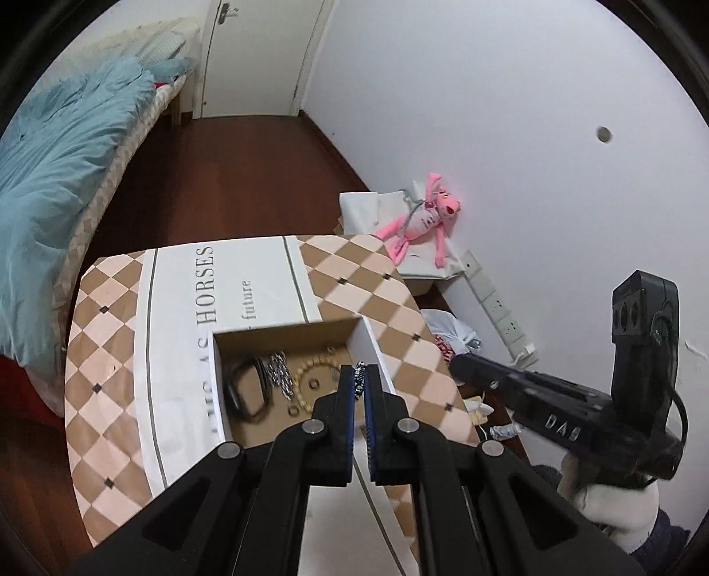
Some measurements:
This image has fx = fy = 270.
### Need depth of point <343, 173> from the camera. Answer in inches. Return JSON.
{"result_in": 60.3}

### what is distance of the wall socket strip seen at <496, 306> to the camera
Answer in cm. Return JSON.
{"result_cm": 81.2}

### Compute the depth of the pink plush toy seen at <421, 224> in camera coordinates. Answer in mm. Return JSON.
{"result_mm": 902}

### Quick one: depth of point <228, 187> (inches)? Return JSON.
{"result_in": 45.8}

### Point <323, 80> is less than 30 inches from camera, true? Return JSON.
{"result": false}

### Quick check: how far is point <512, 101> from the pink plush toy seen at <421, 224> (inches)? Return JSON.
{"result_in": 21.6}

